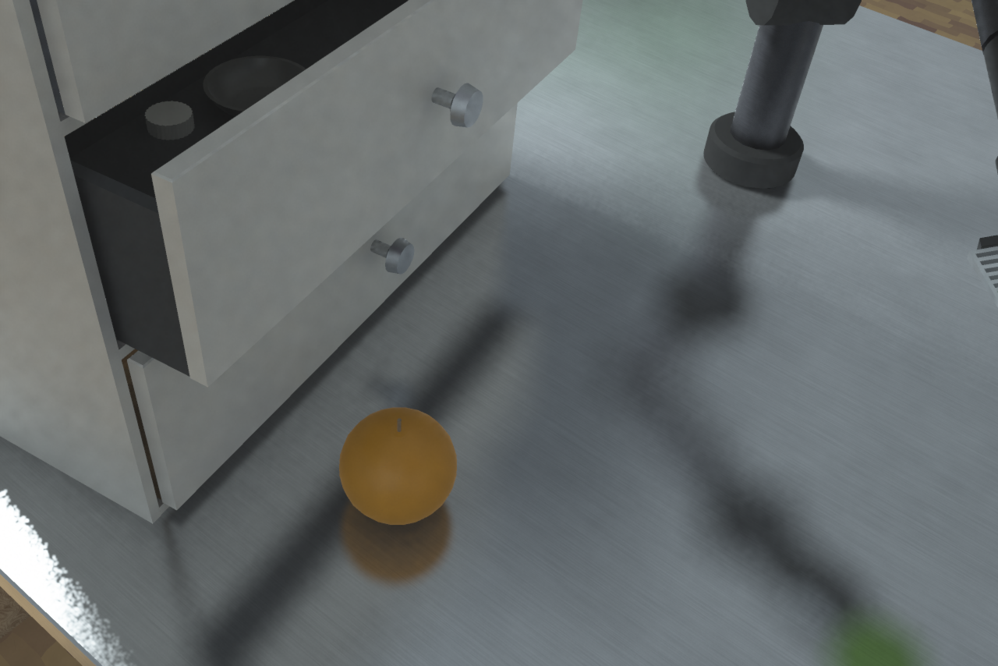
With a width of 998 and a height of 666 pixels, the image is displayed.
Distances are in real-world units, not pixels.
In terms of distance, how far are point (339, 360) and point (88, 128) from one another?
241mm

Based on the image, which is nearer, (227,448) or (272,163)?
(272,163)

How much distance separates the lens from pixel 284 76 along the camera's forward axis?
744mm

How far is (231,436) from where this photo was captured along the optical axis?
26.60 inches

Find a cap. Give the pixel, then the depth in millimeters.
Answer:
(169,120), 690 millimeters

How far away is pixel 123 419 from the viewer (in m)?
0.581

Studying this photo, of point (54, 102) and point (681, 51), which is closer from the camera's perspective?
point (54, 102)

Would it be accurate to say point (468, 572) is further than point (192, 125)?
No

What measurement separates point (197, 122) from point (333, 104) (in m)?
0.218

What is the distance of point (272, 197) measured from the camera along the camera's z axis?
20.41 inches

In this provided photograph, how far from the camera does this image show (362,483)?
2.052ft

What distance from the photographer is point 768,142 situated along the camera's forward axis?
0.965 meters

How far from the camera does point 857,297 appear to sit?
2.875ft

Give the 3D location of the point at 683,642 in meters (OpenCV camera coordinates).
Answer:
(0.114, 0.192, 0.622)

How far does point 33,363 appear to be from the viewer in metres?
0.597

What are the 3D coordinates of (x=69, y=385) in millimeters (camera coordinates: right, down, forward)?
(-253, 31, 591)

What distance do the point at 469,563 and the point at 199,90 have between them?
39.7 cm

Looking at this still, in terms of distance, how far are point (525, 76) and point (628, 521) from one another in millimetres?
339
